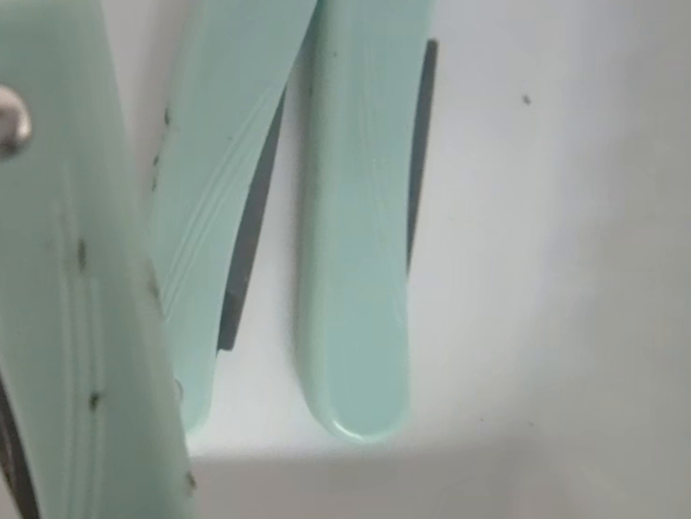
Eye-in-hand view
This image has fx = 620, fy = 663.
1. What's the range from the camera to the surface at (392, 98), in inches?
5.3 in
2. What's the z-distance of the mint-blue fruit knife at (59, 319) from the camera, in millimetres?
68 mm
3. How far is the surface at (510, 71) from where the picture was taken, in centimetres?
14.9 cm
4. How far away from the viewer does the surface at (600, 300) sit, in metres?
0.164 m
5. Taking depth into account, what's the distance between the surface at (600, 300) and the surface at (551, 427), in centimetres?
2.9 cm
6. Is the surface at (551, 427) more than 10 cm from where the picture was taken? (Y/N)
Y
